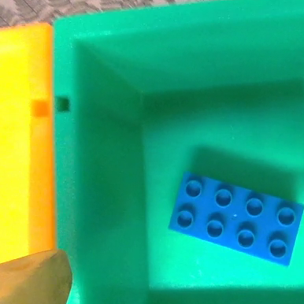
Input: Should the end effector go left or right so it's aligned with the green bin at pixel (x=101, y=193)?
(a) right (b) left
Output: b
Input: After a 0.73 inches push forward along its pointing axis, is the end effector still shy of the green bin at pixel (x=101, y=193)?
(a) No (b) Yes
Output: b
